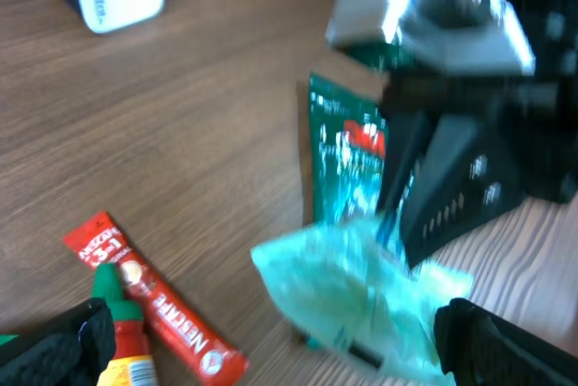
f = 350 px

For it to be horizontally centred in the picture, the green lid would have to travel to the right.
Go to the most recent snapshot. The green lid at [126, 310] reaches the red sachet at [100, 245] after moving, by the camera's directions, 3.3 centimetres left, 3.4 centimetres up and 3.4 centimetres forward.
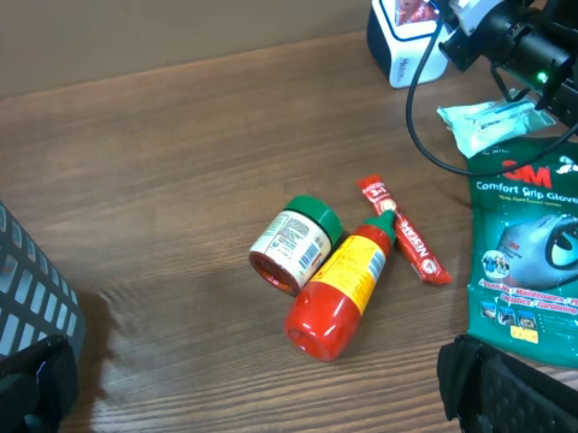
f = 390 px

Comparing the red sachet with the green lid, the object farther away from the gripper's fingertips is the red sachet.
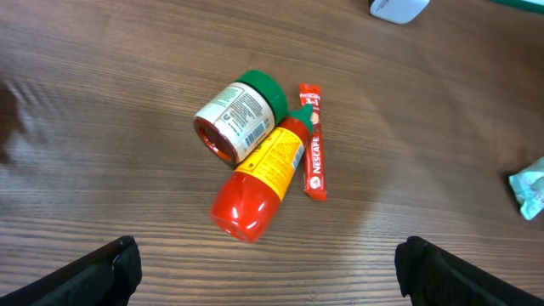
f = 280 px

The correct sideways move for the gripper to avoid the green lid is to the right.
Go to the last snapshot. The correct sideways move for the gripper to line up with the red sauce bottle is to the left.
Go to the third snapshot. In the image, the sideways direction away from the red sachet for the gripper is left.
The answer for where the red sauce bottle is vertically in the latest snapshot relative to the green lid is down.
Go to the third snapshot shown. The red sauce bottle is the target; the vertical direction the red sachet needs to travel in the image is down.
